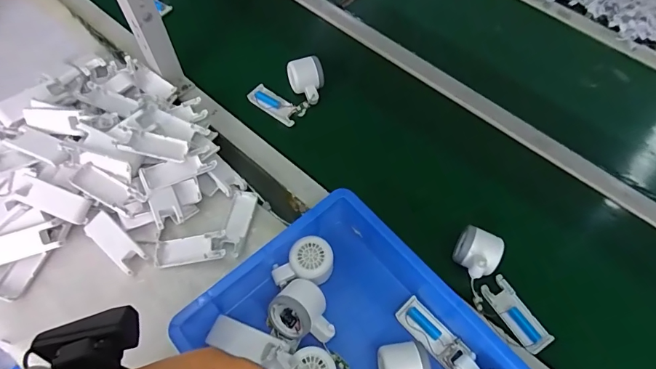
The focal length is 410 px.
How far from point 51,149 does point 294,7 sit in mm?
560

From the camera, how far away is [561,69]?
0.80 m

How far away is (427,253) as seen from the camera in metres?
0.62

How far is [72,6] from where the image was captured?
86.2cm

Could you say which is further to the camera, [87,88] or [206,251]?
[87,88]

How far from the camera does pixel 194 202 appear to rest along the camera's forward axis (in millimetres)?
615

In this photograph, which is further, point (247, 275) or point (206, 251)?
point (206, 251)

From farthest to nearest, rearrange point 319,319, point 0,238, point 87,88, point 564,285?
point 564,285, point 87,88, point 0,238, point 319,319

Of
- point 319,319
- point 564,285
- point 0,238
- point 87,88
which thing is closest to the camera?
point 319,319

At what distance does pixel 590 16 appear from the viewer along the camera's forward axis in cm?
87.7

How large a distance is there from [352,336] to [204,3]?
790 mm

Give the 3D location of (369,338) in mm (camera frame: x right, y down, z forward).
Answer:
(54, 204, 544)

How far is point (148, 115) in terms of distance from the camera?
0.64m

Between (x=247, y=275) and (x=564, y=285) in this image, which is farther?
(x=564, y=285)

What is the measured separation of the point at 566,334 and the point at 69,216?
32.51 inches

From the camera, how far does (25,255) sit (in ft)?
1.87

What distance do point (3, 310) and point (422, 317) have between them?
55.6cm

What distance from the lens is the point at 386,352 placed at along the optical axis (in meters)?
0.50

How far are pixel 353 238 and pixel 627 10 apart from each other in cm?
75.9

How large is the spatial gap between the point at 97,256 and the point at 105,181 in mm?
106

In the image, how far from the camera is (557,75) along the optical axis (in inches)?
31.39

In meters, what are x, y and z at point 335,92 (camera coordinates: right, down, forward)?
(0.015, -0.184, 0.819)

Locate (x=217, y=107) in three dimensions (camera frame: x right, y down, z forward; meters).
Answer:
(-0.197, -0.136, 0.728)
